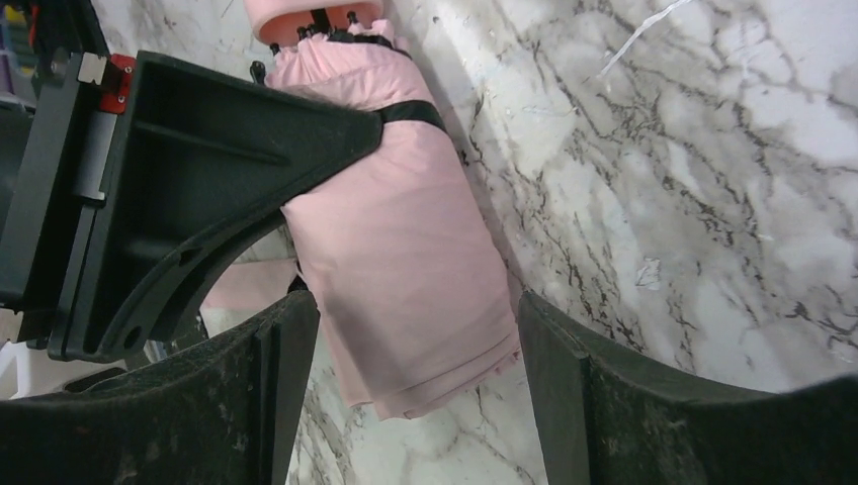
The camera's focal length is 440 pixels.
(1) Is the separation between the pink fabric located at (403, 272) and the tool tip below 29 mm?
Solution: yes
